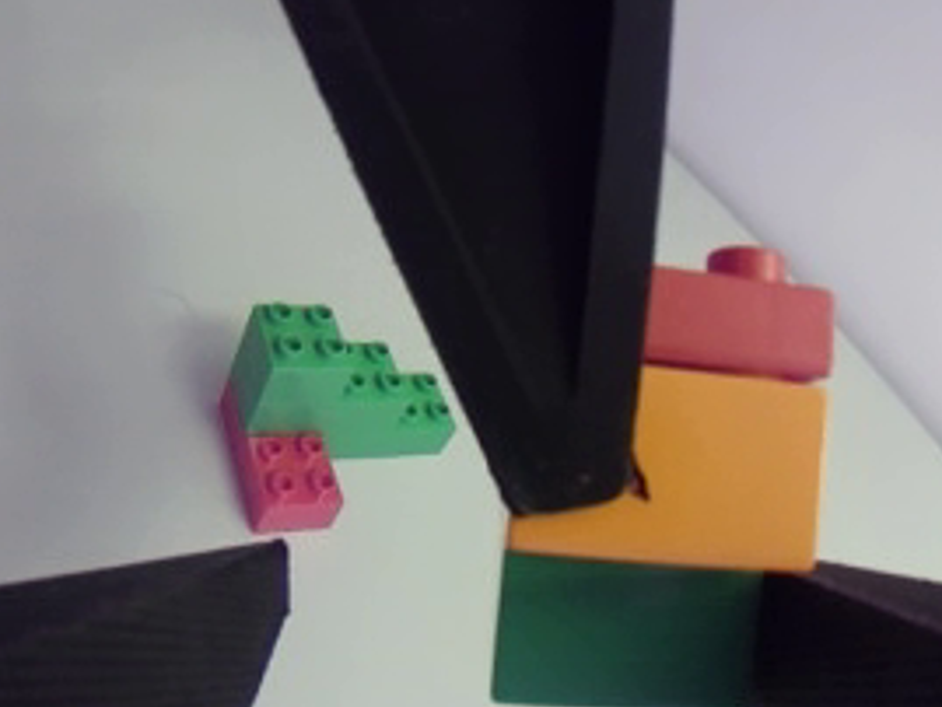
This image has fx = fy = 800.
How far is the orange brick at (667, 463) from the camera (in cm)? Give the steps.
Actual size ≈ 1.8 cm
Endpoints: (660, 561), (675, 372)
Size in pixels = √((675 - 660)² + (561 - 372)²) = 190 px
Depth = focal length × actual size / size in pixels = 800 × 1.8 / 190 = 7.6 cm
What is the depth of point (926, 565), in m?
0.487
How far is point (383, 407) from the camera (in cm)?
30.8
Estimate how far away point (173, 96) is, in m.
0.444
